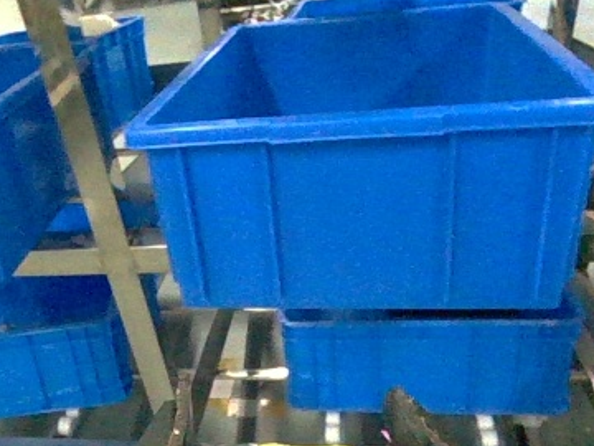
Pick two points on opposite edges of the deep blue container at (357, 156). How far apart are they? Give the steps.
Actual size ≈ 33.7 cm
Opposite edges: (146, 156), (593, 156)
Apparent size = 593 - 146 = 447 px
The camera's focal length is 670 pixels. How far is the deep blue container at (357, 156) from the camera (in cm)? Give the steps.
Distance = focal length * actual size / apparent size = 670 * 33.7 / 447 = 50.5 cm
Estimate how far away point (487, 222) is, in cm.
51.3
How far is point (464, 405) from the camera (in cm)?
102.2
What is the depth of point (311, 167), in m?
0.514
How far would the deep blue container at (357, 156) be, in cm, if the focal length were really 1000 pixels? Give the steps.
Distance = focal length * actual size / apparent size = 1000 * 33.7 / 447 = 75.4 cm
